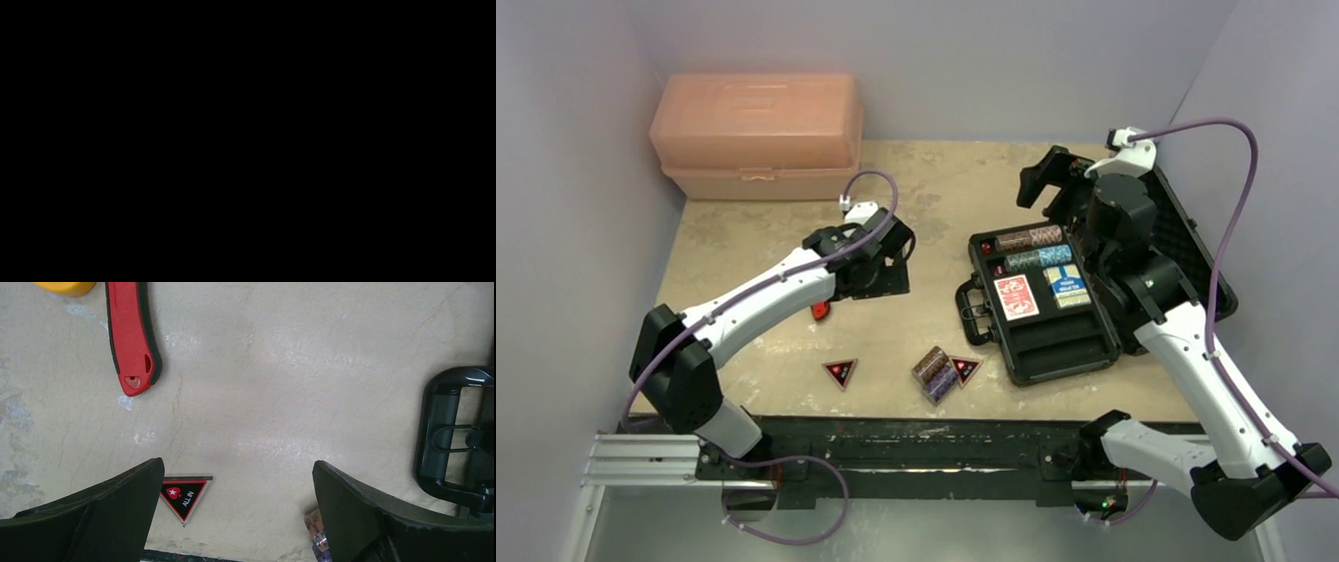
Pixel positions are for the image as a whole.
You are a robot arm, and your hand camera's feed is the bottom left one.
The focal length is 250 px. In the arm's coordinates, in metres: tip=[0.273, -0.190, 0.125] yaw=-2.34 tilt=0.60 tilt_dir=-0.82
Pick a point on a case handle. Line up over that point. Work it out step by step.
Case handle: at (445, 440)
Going straight down, the gripper lands at: (238, 419)
Error right in the image ≈ 0.206 m
Error up in the image ≈ -0.015 m
Image right, in the arm's axes = (cos(yaw), sin(yaw)) = (cos(-2.34), sin(-2.34)) = (-0.696, -0.718)
Image up, in the arm's axes = (-sin(yaw), cos(yaw)) = (0.718, -0.696)
Move = error right · image right + error up · image up = 0.206 · (-0.696, -0.718) + (-0.015) · (0.718, -0.696) = (-0.154, -0.137) m
Target = tip + move = (0.273, -0.190) + (-0.154, -0.137) = (0.119, -0.327) m
Distance to move = √((-0.154)² + (-0.137)²) = 0.206 m
Lined up to begin with (within 0.02 m)? 0.206 ≥ 0.02, so no
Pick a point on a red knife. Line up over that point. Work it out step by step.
Red knife: at (131, 340)
Going straight down, the gripper lands at: (238, 419)
Error right in the image ≈ -0.091 m
Error up in the image ≈ 0.076 m
Image right, in the arm's axes = (cos(yaw), sin(yaw)) = (cos(-2.34), sin(-2.34)) = (-0.696, -0.718)
Image up, in the arm's axes = (-sin(yaw), cos(yaw)) = (0.718, -0.696)
Move = error right · image right + error up · image up = -0.091 · (-0.696, -0.718) + 0.076 · (0.718, -0.696) = (0.118, 0.012) m
Target = tip + move = (0.273, -0.190) + (0.118, 0.012) = (0.391, -0.178) m
Distance to move = √(0.118² + 0.012²) = 0.119 m
Lined up to begin with (within 0.02 m)? 0.119 ≥ 0.02, so no
